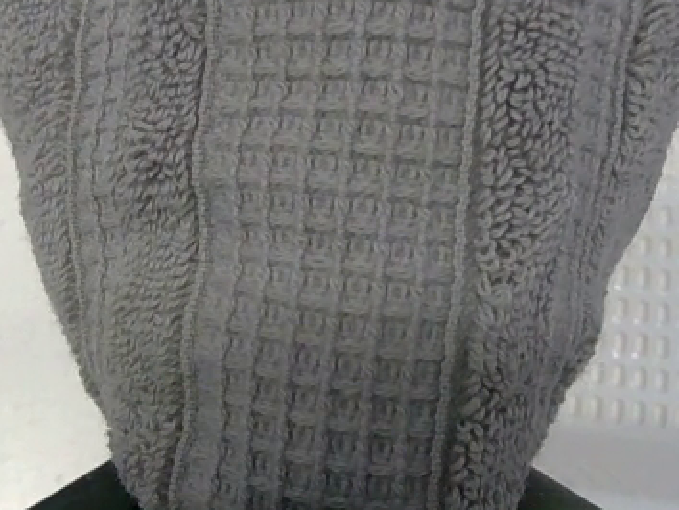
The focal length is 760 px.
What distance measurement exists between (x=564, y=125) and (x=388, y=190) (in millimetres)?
20

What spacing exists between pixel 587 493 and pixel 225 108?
0.983 ft

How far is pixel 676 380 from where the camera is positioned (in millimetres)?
340

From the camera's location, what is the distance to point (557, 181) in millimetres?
83

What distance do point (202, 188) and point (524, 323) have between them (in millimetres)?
38

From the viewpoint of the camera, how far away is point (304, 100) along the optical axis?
0.265ft

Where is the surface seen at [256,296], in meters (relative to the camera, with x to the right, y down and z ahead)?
(-0.009, 0.005, 0.081)

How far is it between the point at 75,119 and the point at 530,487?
0.237 ft

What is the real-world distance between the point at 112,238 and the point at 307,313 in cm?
2.7

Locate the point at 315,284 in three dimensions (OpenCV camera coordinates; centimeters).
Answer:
(-0.3, 0.3, 8.1)

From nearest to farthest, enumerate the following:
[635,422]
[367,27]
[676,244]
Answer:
[367,27], [635,422], [676,244]

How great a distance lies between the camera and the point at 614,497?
32.7 cm

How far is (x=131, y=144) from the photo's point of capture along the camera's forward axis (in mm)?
88

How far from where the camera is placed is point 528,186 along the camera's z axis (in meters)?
0.08

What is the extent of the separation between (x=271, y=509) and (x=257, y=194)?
34mm

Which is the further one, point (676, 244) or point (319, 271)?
point (676, 244)

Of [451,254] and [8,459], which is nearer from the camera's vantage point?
[451,254]

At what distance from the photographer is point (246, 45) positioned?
81 millimetres

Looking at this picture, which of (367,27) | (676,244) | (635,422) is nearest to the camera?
(367,27)

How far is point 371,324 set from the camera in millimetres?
80

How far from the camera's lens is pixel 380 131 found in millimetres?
80

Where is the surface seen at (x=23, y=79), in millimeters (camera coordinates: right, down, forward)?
(-40, -22, 96)

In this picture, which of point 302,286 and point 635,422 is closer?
point 302,286
